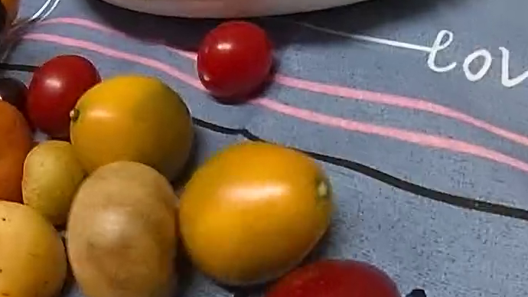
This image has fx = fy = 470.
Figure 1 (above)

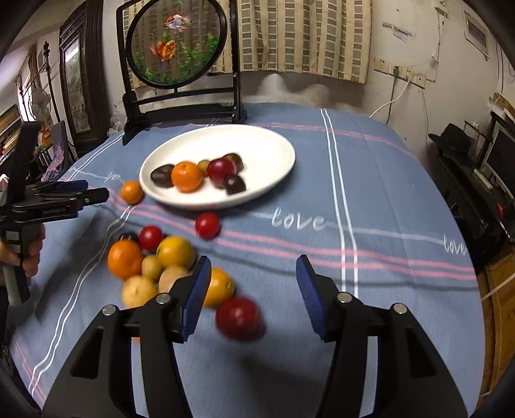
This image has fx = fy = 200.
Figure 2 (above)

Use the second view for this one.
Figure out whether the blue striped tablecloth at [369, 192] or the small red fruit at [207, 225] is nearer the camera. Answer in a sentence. Between the small red fruit at [207, 225] and the blue striped tablecloth at [369, 192], the one that comes first in depth is the small red fruit.
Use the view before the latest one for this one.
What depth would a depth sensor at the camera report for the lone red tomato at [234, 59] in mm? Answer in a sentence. Seen from the camera, the lone red tomato at [234, 59] lies at a depth of 164 millimetres.
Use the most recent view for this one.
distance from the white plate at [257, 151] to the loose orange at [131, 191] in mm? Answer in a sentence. The real-world distance between the white plate at [257, 151] and the loose orange at [131, 191] is approximately 229 millimetres.
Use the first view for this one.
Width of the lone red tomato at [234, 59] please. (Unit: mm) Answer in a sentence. Width-wise, the lone red tomato at [234, 59] comes in at 30 millimetres.
